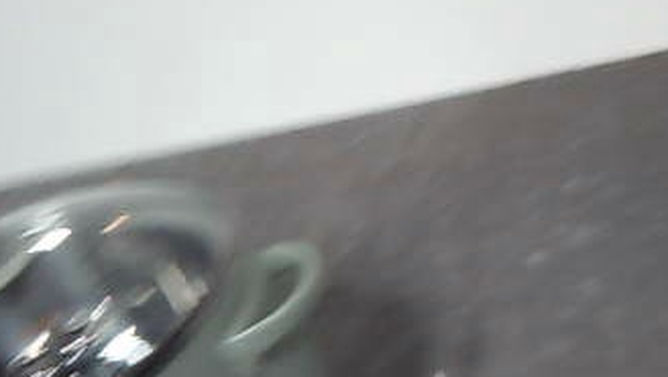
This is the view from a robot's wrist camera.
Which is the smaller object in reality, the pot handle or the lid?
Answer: pot handle
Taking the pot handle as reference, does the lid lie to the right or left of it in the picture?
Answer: left
